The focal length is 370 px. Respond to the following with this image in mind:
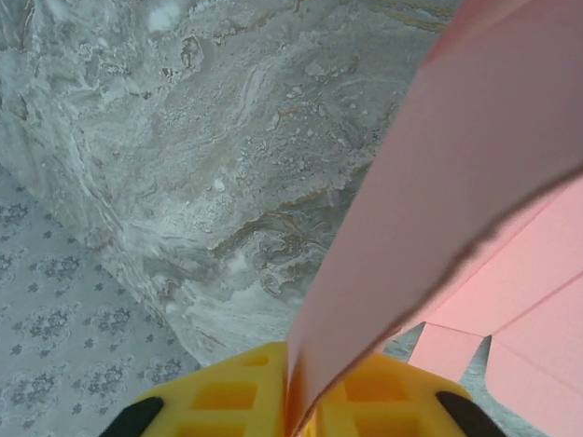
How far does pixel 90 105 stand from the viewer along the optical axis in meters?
0.310

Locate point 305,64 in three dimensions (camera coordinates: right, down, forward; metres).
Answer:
(0.007, -0.076, 0.180)

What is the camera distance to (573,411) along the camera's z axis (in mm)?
203

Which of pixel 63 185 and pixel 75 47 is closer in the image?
pixel 75 47

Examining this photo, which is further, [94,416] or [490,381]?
[94,416]

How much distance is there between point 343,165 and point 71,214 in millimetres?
438

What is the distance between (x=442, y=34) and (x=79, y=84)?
28.9 centimetres

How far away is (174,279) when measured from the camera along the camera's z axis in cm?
42.4

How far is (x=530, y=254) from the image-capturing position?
169 mm

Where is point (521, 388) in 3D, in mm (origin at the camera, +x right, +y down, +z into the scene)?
(140, 103, 218)

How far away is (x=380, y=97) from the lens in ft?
0.555

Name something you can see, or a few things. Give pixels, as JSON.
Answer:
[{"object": "card", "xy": [479, 161]}]

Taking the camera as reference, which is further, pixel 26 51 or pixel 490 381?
pixel 26 51

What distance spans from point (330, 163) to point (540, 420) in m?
0.207

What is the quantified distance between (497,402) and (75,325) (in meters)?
0.548

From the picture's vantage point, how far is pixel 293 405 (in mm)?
70

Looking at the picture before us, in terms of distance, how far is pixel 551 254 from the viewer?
0.164 metres

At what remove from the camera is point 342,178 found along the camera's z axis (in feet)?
0.681
